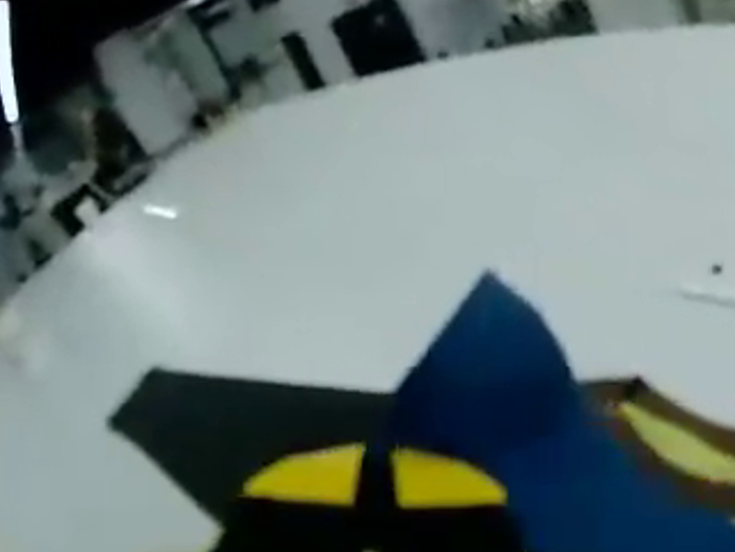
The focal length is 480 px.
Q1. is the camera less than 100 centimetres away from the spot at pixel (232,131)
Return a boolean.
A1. False

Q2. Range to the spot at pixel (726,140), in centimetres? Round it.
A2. 35 centimetres or so.

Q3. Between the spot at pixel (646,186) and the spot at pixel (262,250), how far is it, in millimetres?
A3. I'd say 451 millimetres.

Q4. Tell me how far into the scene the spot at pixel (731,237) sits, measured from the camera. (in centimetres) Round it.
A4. It's 28 centimetres away.

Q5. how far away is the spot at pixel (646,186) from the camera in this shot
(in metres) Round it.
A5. It's 0.37 metres away.

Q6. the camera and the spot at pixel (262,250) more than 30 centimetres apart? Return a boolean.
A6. True

